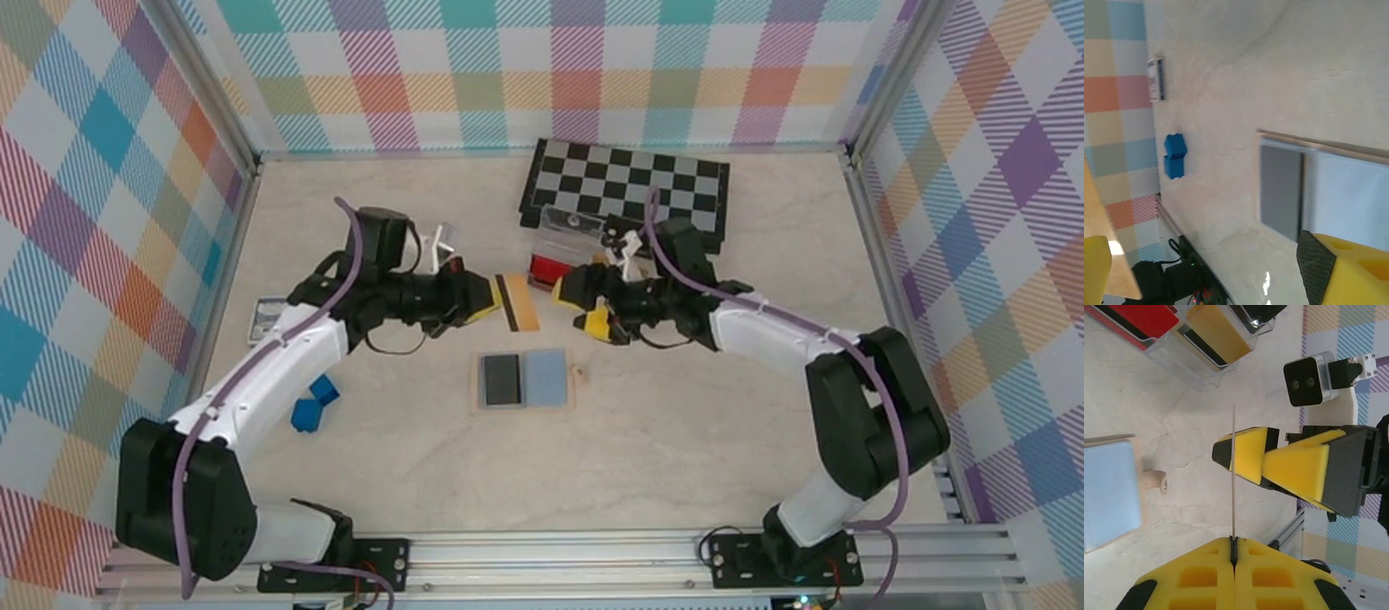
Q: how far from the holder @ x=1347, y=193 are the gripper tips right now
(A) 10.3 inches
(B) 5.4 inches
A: B
